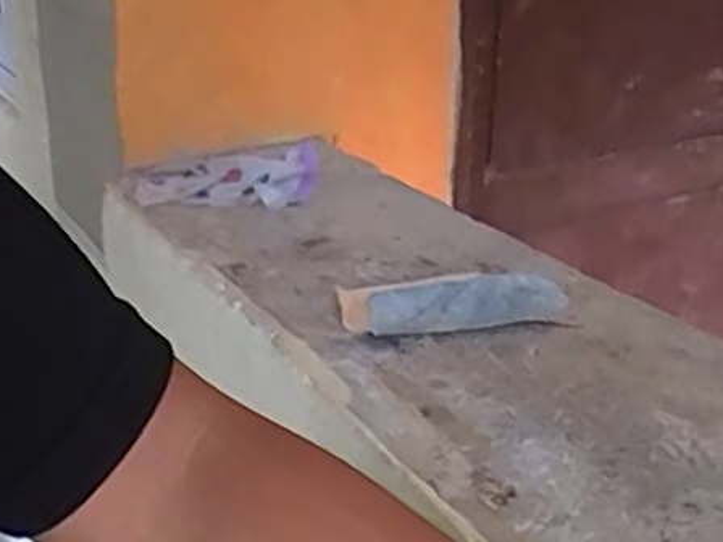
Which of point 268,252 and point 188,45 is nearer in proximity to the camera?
point 268,252

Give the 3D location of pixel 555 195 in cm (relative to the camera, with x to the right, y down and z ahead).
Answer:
(26.3, -10.1, 131.9)

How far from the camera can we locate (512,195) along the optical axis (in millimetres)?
1284

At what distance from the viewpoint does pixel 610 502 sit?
404mm

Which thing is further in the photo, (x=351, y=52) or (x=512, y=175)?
(x=512, y=175)

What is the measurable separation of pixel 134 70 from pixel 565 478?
575mm

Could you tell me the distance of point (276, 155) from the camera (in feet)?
2.594

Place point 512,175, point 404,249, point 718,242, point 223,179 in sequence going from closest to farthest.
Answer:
point 404,249 < point 223,179 < point 512,175 < point 718,242

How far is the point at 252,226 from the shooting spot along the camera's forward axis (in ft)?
2.360

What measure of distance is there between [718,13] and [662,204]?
0.917ft

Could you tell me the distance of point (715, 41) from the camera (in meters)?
1.396

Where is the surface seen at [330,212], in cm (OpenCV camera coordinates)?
(-2.4, -4.5, 75.0)

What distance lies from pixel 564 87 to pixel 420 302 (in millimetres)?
789

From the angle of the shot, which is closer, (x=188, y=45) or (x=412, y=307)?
(x=412, y=307)

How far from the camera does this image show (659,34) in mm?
1340

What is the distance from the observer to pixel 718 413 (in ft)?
1.543

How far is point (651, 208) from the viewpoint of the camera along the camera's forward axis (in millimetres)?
1408

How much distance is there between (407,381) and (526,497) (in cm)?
11.0

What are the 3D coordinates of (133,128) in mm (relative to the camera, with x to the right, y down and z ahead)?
(-202, -127, 861)

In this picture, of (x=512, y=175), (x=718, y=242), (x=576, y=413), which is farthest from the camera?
(x=718, y=242)

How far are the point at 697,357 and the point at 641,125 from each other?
91.2cm

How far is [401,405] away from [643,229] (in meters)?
1.008

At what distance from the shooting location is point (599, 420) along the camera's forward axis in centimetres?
46.3
